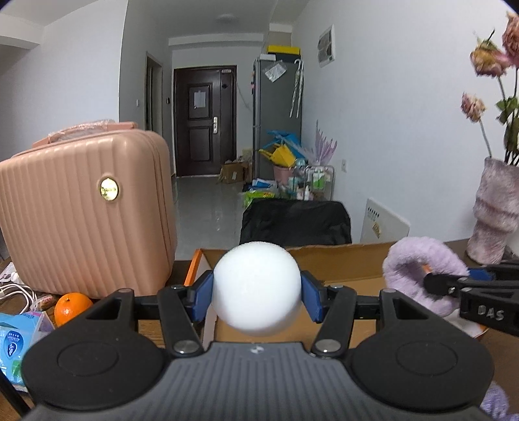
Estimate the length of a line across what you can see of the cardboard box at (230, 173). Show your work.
Physical size: about 38.6 cm
Edge pixels: (220, 173), (243, 173)
Size in the image = 243 - 220 = 23 px
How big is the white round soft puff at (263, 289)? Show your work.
Physical size: about 4.8 cm
Edge pixels: (213, 288), (300, 290)
Size in the image = sqrt((300 - 213)^2 + (290 - 288)^2) = 87 px
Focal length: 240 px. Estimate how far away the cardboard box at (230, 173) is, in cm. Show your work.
Distance = focal length * physical size / size in the image = 240 * 38.6 / 23 = 402.8 cm
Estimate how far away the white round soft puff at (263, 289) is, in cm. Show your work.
Distance = focal length * physical size / size in the image = 240 * 4.8 / 87 = 13.2 cm
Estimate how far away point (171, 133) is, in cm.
402.9
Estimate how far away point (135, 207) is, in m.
0.250
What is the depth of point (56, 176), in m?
0.217
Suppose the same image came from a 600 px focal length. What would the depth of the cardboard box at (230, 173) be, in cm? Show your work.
Distance = focal length * physical size / size in the image = 600 * 38.6 / 23 = 1007.0 cm
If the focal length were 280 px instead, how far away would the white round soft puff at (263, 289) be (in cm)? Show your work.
Distance = focal length * physical size / size in the image = 280 * 4.8 / 87 = 15.4 cm
